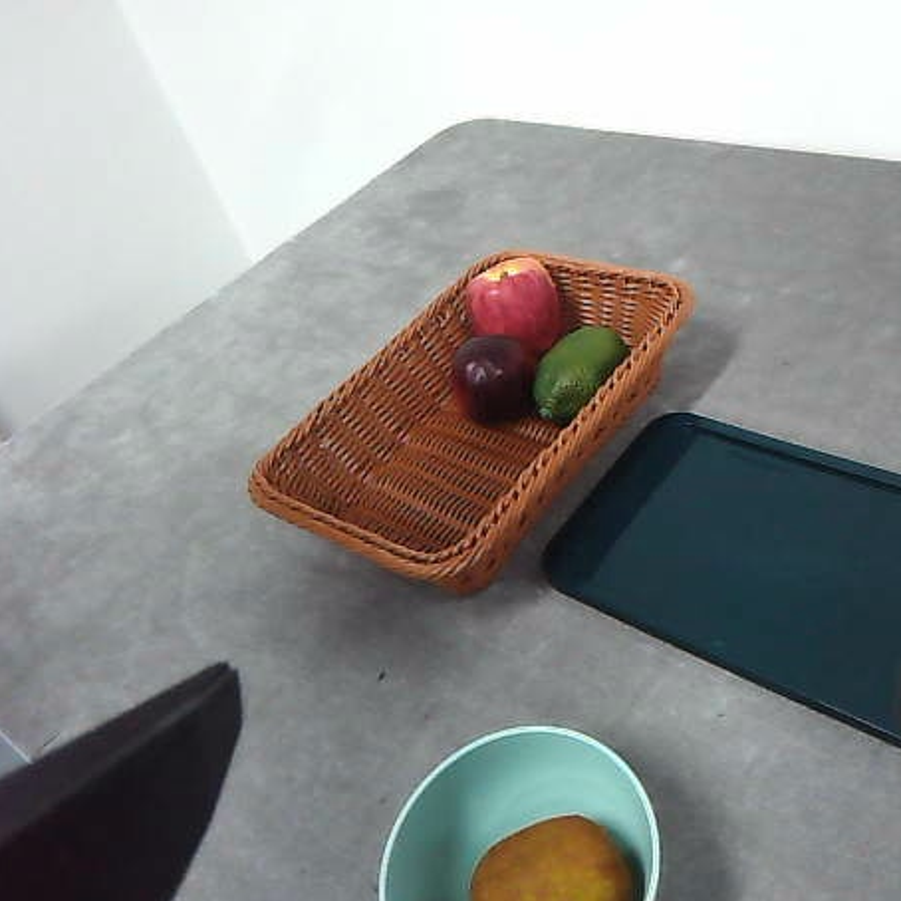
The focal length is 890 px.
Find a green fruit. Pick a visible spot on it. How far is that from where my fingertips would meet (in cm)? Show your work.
Where the fingertips would meet: at (574, 688), depth ≈ 12.3 cm
Green fruit: at (576, 370), depth ≈ 59.2 cm
Forward = object depth - fingertip depth = 59.2 - 12.3 = 46.9 cm
Right of the fingertips ≈ 0.5 cm
Down from the fingertips ≈ -9.9 cm
Total distance = sqrt(forward^2 + right^2 + down^2) = sqrt(46.9^2 + 0.5^2 + (-9.9)^2) = 47.9 cm
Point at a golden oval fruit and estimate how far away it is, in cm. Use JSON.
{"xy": [552, 886], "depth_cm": 37.8}
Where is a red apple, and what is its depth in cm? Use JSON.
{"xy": [518, 302], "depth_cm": 64.0}
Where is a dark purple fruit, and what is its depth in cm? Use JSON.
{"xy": [493, 374], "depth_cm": 60.4}
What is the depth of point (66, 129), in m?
1.343
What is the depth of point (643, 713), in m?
0.472
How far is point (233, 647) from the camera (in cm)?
56.3
